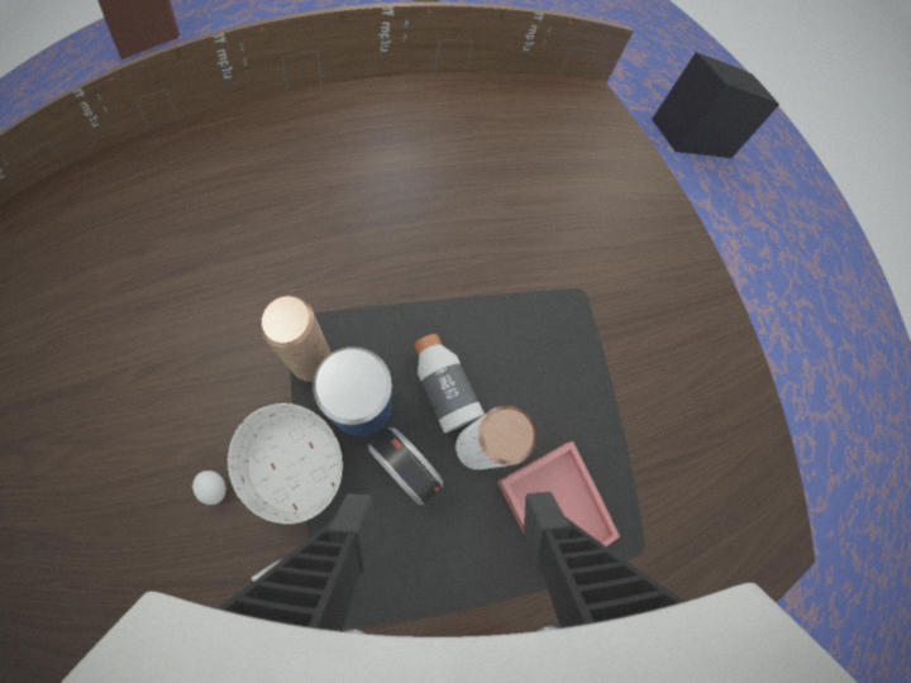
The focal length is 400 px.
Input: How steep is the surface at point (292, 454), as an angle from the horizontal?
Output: approximately 0 degrees
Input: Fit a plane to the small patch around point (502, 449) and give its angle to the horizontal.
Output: approximately 0 degrees
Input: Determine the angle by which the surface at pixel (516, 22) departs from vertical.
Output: approximately 0 degrees
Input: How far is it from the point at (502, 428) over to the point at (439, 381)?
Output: approximately 11.6 centimetres
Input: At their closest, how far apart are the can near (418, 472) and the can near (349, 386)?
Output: approximately 0.9 centimetres
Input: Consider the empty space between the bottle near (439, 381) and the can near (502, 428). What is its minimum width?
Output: approximately 0.5 centimetres
